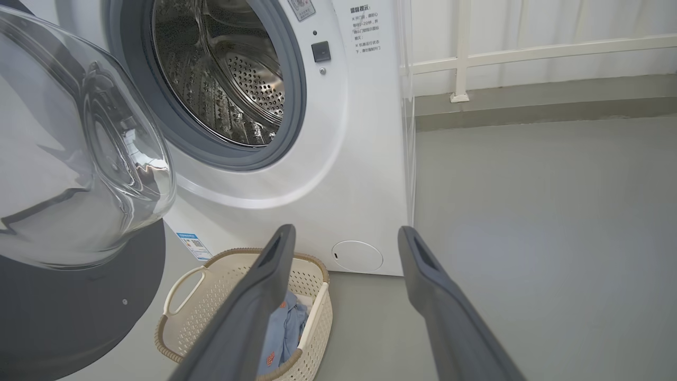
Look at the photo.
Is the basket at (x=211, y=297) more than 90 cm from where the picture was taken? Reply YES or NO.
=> NO.
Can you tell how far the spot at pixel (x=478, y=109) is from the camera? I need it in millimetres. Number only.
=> 968
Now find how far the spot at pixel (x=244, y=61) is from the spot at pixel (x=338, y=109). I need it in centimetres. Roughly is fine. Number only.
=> 44
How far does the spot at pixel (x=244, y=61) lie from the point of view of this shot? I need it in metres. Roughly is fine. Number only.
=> 0.66
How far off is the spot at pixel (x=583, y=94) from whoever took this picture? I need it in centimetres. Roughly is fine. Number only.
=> 90
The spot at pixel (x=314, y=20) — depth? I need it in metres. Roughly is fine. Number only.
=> 0.30
